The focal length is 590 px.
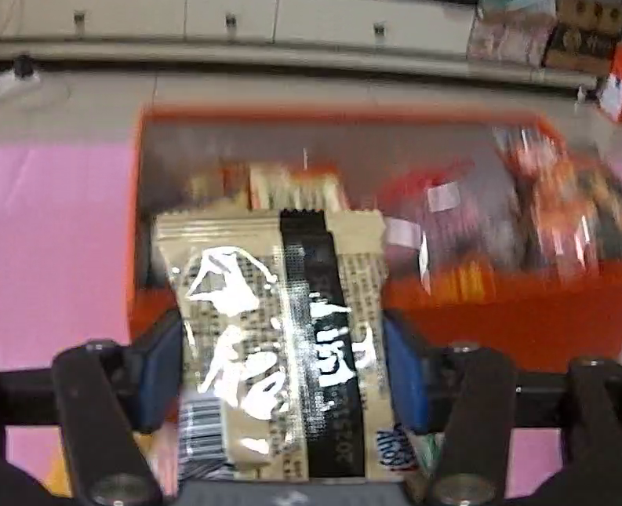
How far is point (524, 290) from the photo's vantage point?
0.844 ft

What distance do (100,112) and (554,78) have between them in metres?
1.368

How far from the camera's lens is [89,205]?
423 mm

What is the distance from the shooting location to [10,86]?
1.333 meters

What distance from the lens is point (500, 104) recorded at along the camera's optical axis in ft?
5.452

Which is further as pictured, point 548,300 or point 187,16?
point 187,16

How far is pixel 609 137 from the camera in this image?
5.291ft

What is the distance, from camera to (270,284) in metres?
0.144

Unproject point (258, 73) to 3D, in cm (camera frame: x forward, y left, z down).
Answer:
(160.4, 14.9, -50.9)

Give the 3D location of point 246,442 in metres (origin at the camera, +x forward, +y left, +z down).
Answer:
(0.127, 0.014, 0.043)

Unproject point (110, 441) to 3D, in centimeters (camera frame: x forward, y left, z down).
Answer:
(7.4, 2.7, 2.6)

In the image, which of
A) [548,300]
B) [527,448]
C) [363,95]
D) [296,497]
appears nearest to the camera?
[296,497]

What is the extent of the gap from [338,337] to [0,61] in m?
1.595

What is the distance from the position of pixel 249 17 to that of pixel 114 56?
0.384 meters

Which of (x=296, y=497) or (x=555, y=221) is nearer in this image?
(x=296, y=497)

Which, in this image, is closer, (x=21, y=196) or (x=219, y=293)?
(x=219, y=293)

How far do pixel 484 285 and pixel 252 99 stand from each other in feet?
4.303

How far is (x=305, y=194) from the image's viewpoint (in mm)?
338

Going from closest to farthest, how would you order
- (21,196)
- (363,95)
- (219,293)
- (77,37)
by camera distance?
(219,293) → (21,196) → (77,37) → (363,95)

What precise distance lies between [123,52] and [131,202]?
1350 mm

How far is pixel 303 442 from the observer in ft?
0.419

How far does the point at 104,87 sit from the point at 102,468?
1526 mm

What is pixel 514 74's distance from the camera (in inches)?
65.25
